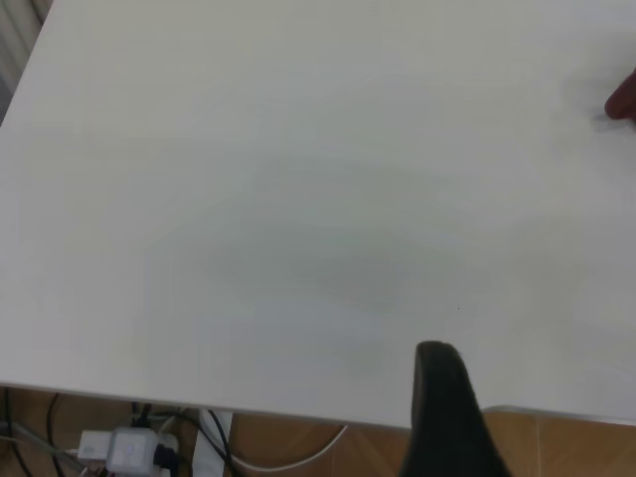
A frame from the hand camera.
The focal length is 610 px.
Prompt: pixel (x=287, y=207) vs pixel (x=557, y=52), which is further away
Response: Pixel (x=557, y=52).

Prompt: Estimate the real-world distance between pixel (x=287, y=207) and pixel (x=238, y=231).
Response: 4.8 cm.

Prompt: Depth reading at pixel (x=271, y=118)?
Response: 57.5 cm.

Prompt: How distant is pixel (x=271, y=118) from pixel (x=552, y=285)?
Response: 29.2 cm.

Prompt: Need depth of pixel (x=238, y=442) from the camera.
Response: 125.7 cm.

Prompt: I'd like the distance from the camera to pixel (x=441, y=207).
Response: 54.0 cm.

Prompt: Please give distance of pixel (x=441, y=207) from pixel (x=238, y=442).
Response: 88.7 cm.

